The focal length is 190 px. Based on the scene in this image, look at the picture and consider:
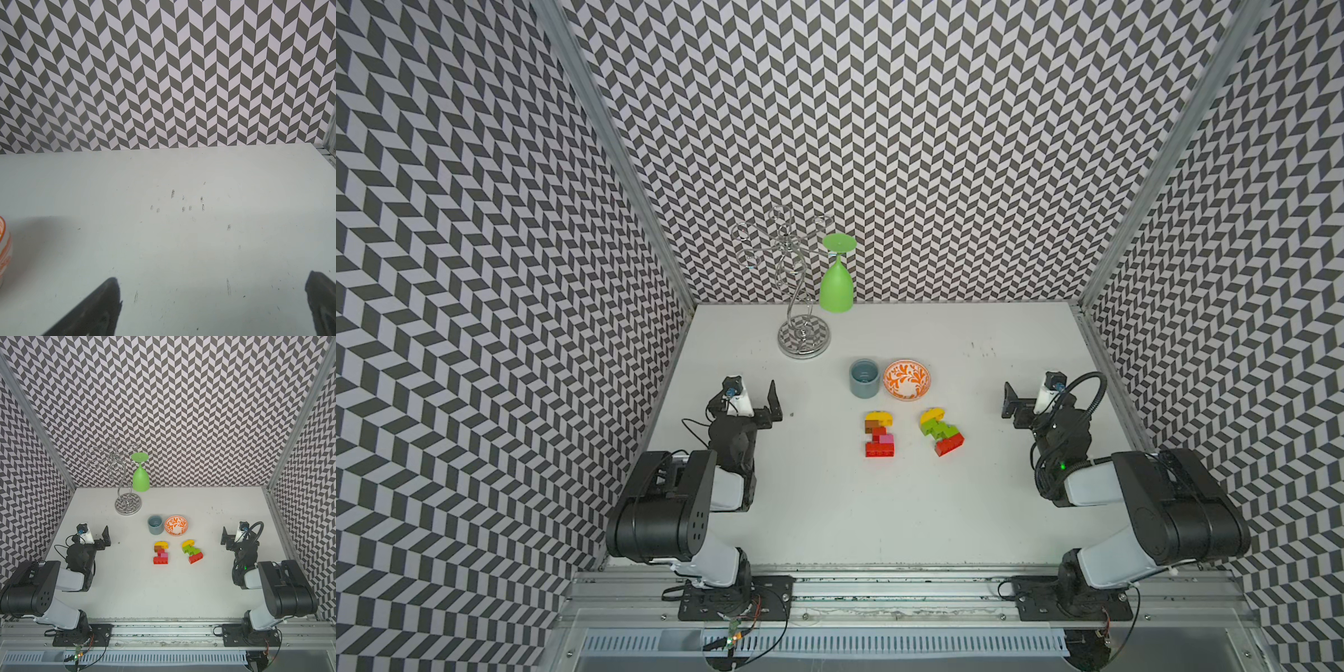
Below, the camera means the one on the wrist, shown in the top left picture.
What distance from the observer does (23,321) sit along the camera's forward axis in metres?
0.20

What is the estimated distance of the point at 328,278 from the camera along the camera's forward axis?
6.9 cm

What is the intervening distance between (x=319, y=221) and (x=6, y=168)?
1.895ft

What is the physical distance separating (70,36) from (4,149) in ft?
1.06

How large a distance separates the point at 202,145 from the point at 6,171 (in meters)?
0.41

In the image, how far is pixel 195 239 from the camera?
0.24 m

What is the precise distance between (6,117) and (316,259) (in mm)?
660

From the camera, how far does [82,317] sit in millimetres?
71

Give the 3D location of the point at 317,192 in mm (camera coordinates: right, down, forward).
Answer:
(246, 38, 271)

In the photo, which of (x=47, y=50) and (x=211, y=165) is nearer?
(x=211, y=165)

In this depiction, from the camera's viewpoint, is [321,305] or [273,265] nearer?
[321,305]

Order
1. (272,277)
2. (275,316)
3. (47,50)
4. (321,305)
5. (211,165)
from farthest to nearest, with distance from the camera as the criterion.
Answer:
(47,50)
(211,165)
(272,277)
(275,316)
(321,305)

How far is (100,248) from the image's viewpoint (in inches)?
9.91

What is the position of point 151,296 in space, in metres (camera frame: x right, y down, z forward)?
(-0.016, 0.123, 0.196)

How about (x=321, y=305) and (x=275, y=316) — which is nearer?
(x=321, y=305)

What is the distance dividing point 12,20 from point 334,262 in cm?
63.5

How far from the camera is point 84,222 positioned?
0.29m

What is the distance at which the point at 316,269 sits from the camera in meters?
0.18

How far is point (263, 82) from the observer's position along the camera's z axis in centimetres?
38.1

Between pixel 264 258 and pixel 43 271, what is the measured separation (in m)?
0.25

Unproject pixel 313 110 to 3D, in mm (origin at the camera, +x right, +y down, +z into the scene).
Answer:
(337, -124, 388)

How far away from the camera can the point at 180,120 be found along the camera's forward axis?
448 millimetres

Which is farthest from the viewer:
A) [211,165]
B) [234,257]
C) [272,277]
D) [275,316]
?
[211,165]
